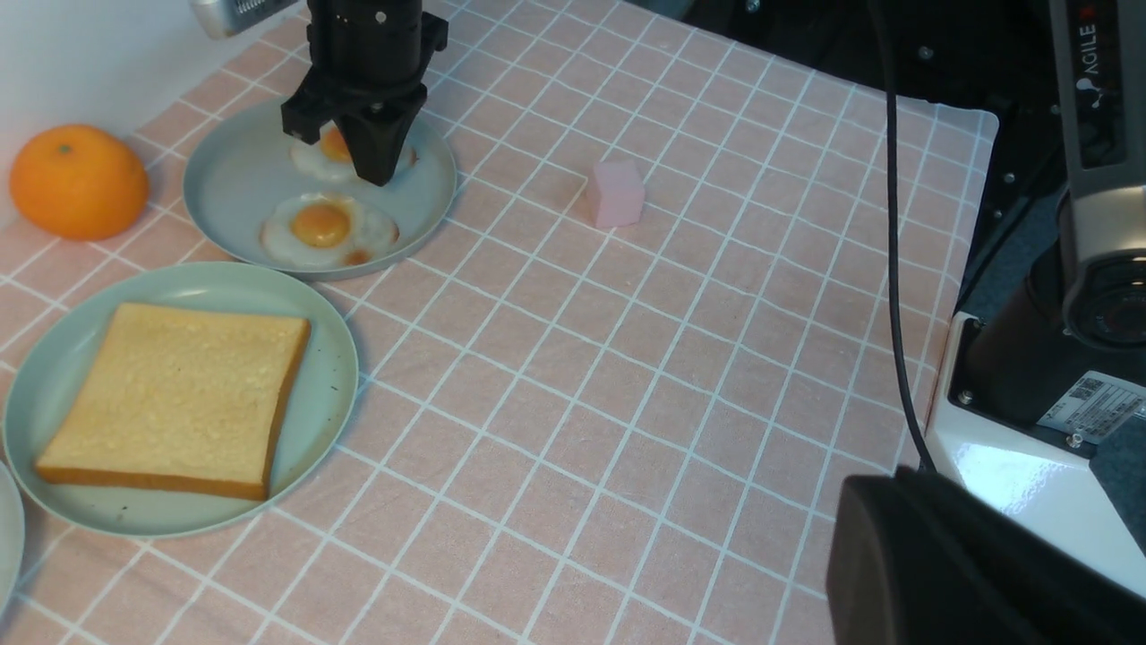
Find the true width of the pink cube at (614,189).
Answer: around 1.7 inches
